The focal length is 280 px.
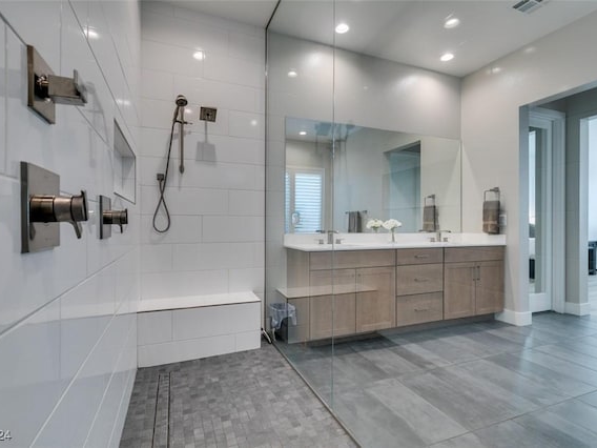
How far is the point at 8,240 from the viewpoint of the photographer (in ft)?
1.28

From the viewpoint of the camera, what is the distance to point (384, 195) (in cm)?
286

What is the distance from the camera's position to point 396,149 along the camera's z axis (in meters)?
2.96

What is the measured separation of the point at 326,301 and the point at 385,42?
2.21 m

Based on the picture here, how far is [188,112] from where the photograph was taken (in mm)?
2441

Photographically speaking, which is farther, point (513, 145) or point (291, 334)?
point (291, 334)

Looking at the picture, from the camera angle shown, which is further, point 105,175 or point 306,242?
point 306,242

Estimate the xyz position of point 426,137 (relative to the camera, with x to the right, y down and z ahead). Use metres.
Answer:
(1.29, -0.88, 2.92)

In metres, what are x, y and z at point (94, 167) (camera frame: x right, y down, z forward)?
(-0.65, -0.18, 0.88)

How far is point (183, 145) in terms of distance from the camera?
7.86 ft

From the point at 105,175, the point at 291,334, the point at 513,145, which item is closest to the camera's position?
the point at 105,175

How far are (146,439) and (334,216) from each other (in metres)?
1.91

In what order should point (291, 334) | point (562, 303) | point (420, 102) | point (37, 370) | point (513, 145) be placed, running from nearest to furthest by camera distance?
point (37, 370)
point (562, 303)
point (513, 145)
point (291, 334)
point (420, 102)

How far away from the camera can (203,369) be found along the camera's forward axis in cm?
205

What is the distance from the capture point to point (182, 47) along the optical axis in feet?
7.96

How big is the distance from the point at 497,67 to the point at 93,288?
2668mm

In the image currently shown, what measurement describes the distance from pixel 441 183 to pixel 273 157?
5.66ft

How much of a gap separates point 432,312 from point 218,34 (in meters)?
3.12

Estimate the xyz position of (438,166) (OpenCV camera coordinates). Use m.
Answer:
(1.42, -0.58, 2.93)

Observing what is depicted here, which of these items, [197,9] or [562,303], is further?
[197,9]

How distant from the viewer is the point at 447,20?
218cm

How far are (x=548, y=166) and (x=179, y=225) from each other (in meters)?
2.60

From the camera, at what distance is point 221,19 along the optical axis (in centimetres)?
255
